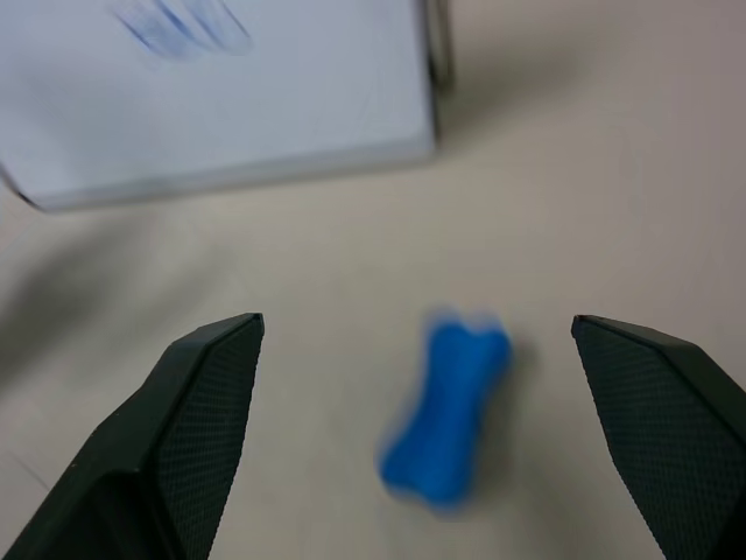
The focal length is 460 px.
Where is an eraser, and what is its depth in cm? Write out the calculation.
Position in the image: (445, 404)
Edges: (418, 496), (475, 322)
Span in the image = √((475 - 418)² + (496 - 322)²) = 183 px
Actual span ≈ 6.9 cm
Depth = focal length × actual span / span in the image = 460 × 6.9 / 183 = 17.3 cm
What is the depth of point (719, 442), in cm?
6.1
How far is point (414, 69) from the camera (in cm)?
24.5
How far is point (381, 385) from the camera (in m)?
0.20
